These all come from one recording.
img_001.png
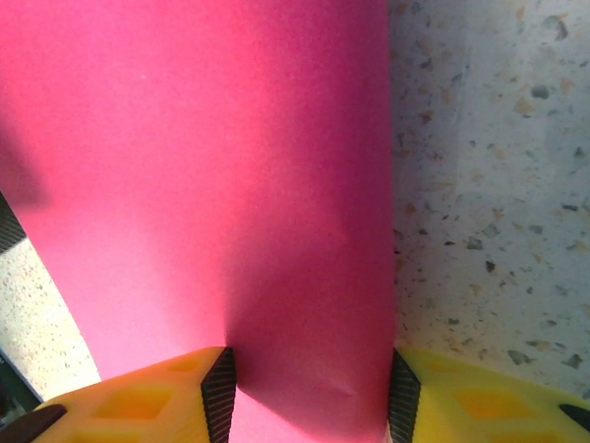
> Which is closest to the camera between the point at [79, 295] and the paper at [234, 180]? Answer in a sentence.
Of the point at [79, 295] and the paper at [234, 180], the camera is closer to the paper at [234, 180].
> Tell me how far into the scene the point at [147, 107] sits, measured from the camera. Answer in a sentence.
The camera is separated from the point at [147, 107] by 74 mm.
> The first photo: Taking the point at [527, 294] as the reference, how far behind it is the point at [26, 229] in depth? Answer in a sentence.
The point at [26, 229] is more remote from the camera than the point at [527, 294] by 40 mm.
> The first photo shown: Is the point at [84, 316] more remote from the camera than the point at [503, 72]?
Yes.
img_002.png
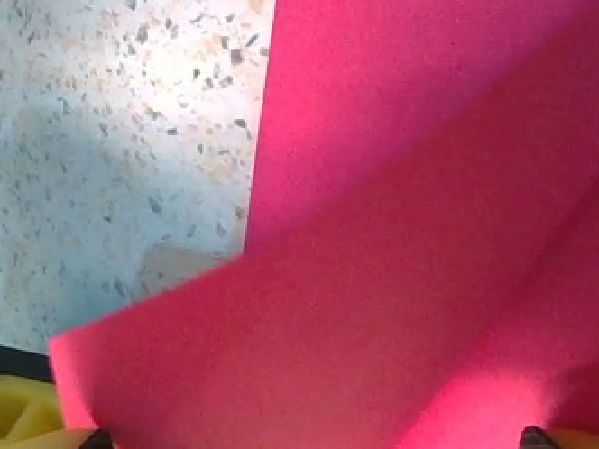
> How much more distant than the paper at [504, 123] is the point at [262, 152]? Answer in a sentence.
The front-to-back separation from the paper at [504, 123] back to the point at [262, 152] is 35 mm.
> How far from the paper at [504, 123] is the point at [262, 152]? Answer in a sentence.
Going straight from the point at [262, 152] to the paper at [504, 123] covers 48 mm.
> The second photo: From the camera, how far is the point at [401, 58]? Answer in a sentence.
The range from the camera to the point at [401, 58] is 99 mm.
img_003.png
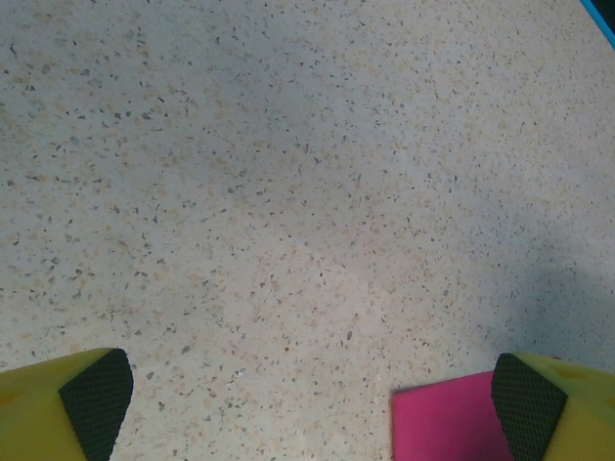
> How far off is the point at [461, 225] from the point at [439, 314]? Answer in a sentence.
From the point at [439, 314] to the point at [461, 225] it is 68 mm.
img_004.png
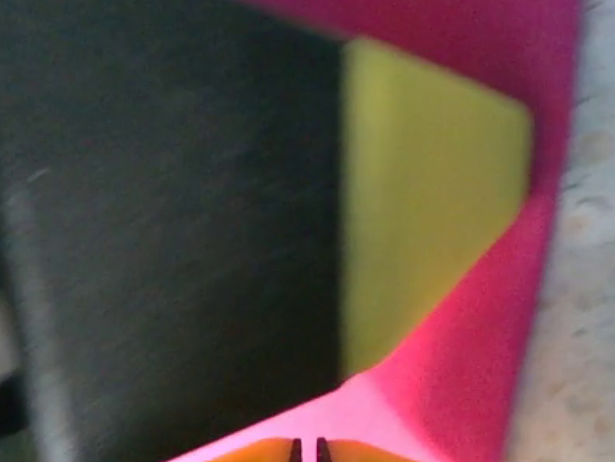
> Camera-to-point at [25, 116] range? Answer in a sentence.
The distance between the camera and the point at [25, 116] comes out to 49 mm.
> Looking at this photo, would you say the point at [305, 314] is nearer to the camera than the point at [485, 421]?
Yes.
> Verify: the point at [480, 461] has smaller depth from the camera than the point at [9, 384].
No.
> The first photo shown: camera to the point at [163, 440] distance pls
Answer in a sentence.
The photo places the point at [163, 440] at a depth of 55 mm.
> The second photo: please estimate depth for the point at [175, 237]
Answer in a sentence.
The point at [175, 237] is at a depth of 145 mm.
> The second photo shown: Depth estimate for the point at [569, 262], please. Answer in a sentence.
From the lens, the point at [569, 262] is about 86 mm away.
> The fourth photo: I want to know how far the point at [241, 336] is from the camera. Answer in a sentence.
Along the camera's viewing axis, the point at [241, 336] is 60 mm out.
